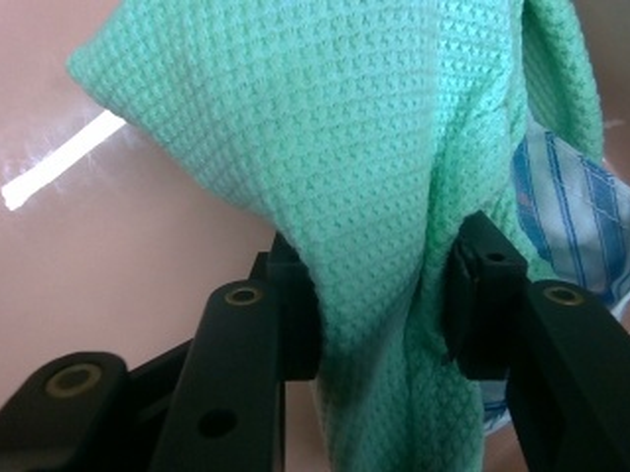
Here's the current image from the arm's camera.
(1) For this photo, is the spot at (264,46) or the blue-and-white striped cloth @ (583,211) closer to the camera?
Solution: spot at (264,46)
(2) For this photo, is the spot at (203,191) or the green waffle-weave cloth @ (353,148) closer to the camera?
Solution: green waffle-weave cloth @ (353,148)
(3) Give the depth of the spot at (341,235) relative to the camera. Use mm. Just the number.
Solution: 78
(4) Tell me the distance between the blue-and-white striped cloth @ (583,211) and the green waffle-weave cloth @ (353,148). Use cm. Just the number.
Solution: 6.1
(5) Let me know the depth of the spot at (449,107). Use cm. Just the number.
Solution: 8.6
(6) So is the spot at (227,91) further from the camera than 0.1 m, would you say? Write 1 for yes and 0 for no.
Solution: 0
